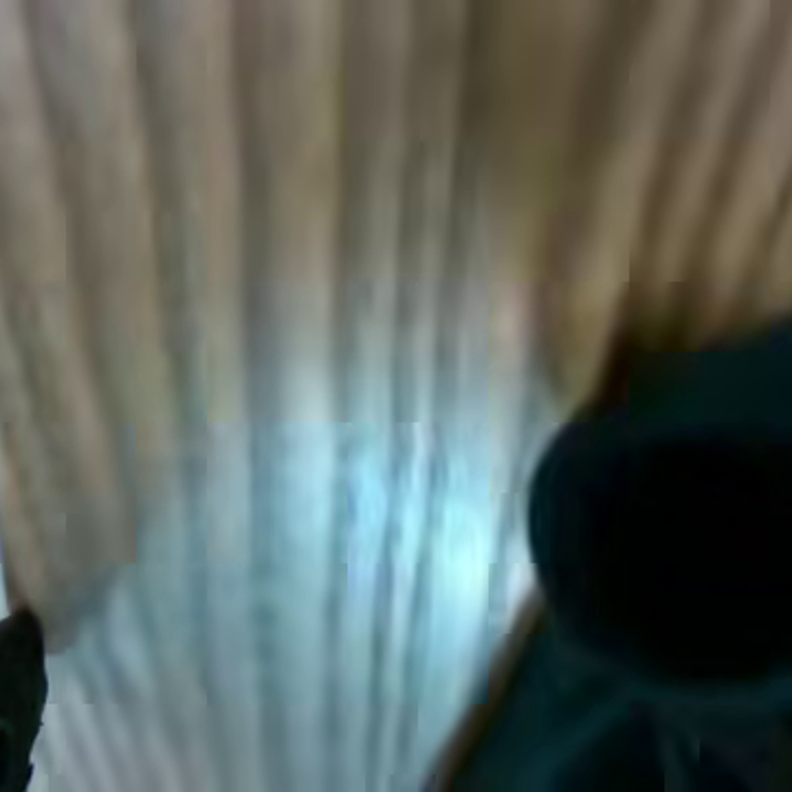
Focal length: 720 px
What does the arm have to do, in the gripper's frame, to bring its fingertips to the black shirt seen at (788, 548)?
4.7 cm to the right; 2.5 cm up; 1.1 cm back
